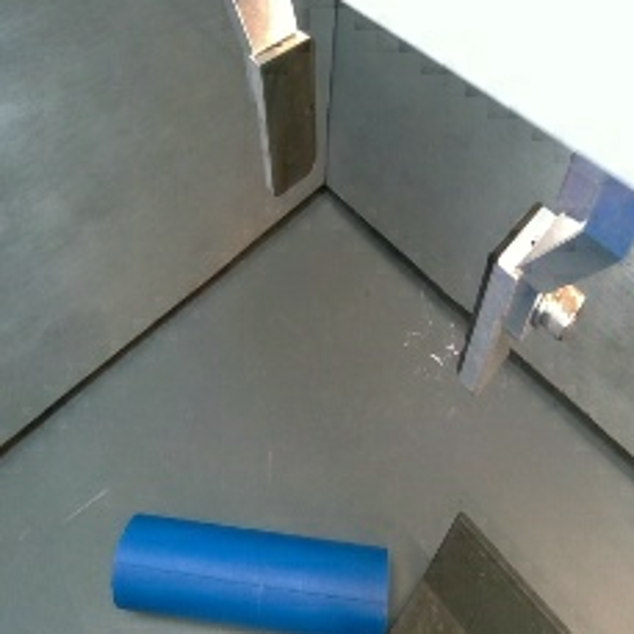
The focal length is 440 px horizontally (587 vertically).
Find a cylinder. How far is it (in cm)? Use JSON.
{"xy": [161, 566], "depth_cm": 23.4}
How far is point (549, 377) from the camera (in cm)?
32.1
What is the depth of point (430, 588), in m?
0.258
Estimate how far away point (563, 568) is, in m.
0.270
